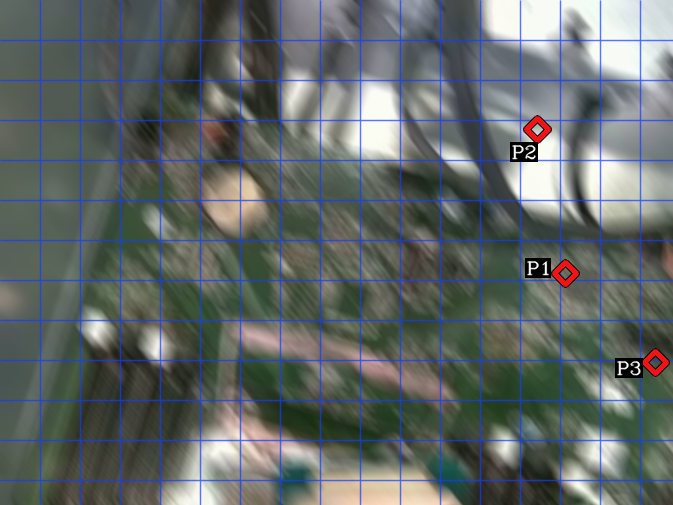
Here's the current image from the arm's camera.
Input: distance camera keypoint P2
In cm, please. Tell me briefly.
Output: Close to 24.6 centimetres.
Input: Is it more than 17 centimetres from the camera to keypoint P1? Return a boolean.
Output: True
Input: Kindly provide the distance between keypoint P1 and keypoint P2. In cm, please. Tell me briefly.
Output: It's about 5.7 centimetres.
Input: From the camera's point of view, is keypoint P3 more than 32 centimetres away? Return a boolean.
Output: False
